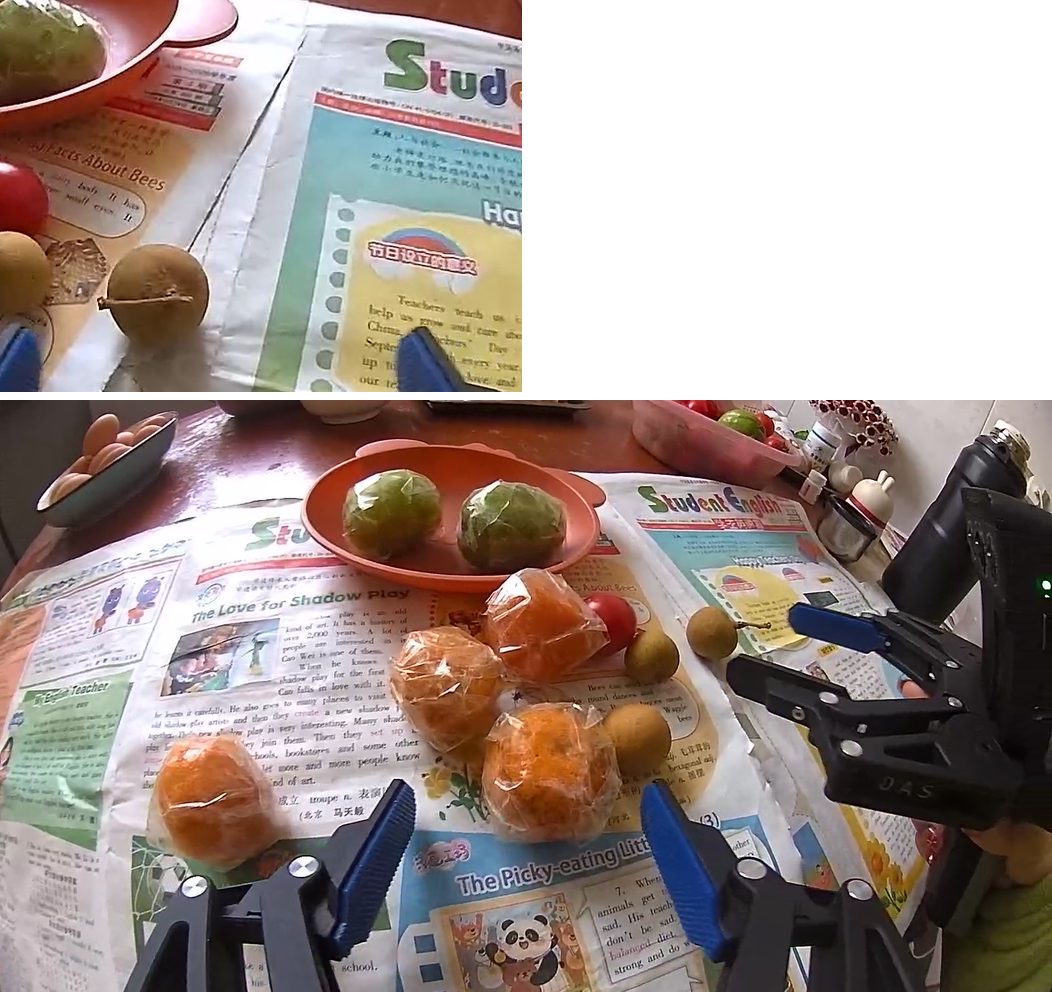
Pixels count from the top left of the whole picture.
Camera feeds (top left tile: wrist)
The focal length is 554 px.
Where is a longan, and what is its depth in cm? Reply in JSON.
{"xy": [156, 292], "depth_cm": 13.2}
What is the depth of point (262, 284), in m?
0.16
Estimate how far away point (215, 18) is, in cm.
20.7
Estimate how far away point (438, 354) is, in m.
0.10
